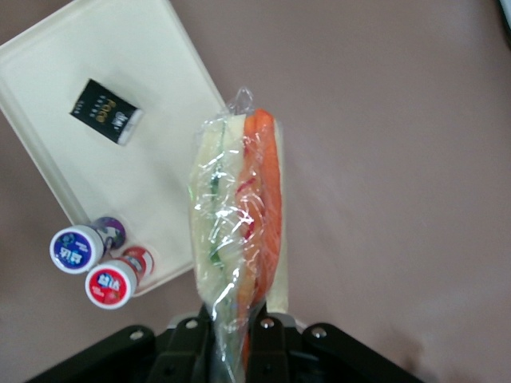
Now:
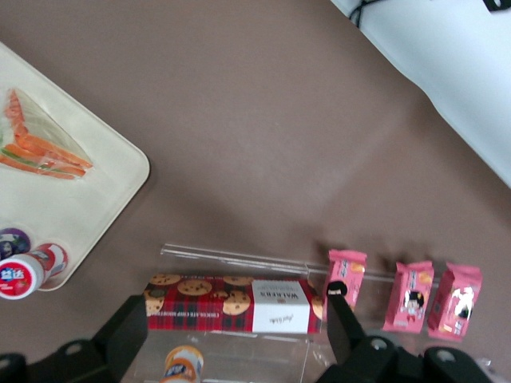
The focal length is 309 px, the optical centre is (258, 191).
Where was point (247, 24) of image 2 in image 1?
[439, 107]
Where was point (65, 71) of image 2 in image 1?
[233, 85]
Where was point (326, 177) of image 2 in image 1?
[449, 297]
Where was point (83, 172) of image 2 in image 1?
hidden
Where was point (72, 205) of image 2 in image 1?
[180, 220]
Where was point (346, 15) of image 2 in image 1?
out of view
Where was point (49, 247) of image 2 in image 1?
[143, 255]
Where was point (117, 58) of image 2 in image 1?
[290, 92]
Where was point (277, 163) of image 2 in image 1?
[405, 262]
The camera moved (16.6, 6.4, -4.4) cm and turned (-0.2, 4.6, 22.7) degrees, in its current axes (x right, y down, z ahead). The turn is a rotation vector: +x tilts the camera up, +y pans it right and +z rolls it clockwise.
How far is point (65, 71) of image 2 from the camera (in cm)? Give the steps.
Match in image 1: (233, 85)
Lens distortion: small
Corrected for the turn = (233, 85) rotated by (0.2, -4.6, -22.7) degrees = (168, 105)
Shift in x = 168 - 65 = 103 px
Pixels from centre = 168 - 258 = -90 px
Depth = (focal length × move right - pixels from centre × move ahead) / shift = (309 × 16.6 - (-90) × (-4.4)) / 103 = (5129.4 - 396) / 103 = 4733.4 / 103 = 46.0 cm
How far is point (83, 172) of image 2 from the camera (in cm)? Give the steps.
Match in image 1: hidden, so can't triangulate
Estimated depth ≈ 46.1 cm
